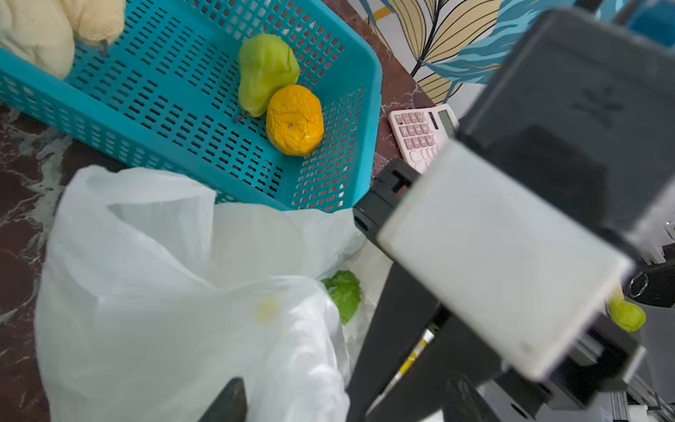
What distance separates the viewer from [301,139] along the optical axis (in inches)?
15.54

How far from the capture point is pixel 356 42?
1.381ft

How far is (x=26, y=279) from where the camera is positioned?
262 mm

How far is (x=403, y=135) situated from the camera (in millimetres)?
581

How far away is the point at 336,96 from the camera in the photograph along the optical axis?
45.7cm

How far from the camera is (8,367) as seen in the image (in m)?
0.24

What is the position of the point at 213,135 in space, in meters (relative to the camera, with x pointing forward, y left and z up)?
(0.381, 0.131, 0.076)

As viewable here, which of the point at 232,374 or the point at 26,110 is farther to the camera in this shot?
the point at 26,110

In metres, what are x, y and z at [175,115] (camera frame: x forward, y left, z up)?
(0.366, 0.165, 0.092)

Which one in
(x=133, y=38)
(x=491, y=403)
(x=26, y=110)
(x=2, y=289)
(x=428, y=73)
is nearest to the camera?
(x=2, y=289)

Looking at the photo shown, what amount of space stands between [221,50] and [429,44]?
0.43 m

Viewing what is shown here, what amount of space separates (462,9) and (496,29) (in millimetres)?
70

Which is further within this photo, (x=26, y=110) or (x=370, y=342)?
(x=26, y=110)

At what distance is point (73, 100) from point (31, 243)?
11.9 centimetres

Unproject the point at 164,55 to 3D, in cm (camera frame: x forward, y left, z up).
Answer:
(37.6, 18.3, 15.6)

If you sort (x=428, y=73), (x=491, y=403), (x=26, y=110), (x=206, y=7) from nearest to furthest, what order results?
1. (x=26, y=110)
2. (x=206, y=7)
3. (x=491, y=403)
4. (x=428, y=73)

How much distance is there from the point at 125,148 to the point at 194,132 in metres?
0.09

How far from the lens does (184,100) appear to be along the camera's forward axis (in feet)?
1.22

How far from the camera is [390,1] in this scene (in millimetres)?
655

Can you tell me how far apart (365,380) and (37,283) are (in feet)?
0.86

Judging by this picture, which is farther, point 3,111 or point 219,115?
point 219,115

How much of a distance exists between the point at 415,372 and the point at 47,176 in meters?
0.31

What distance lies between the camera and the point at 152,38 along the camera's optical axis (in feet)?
1.22
